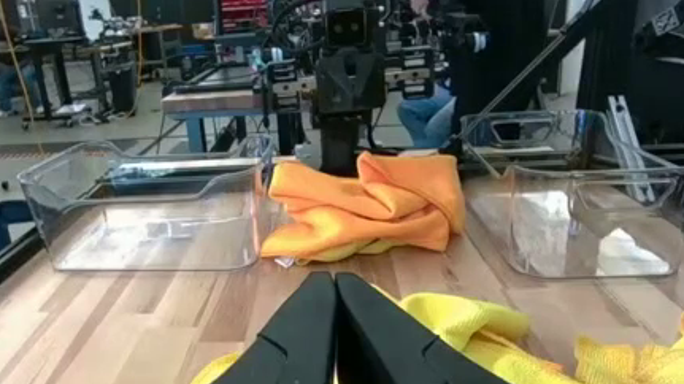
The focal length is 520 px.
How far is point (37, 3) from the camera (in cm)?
413.7
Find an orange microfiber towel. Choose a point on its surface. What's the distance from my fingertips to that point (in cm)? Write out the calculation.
Where the fingertips would meet: pixel (338, 299), depth ≈ 11.0 cm
Orange microfiber towel: pixel (394, 207), depth ≈ 51.8 cm
Ahead = object depth - fingertip depth = 51.8 - 11.0 = 40.8 cm
Right of the fingertips ≈ 9.4 cm
Down from the fingertips ≈ -2.2 cm
Distance = √(ahead² + right² + down²) = √(40.8² + 9.4² + (-2.2)²) = 41.9 cm
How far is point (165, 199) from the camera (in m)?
0.538
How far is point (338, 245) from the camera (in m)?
0.525
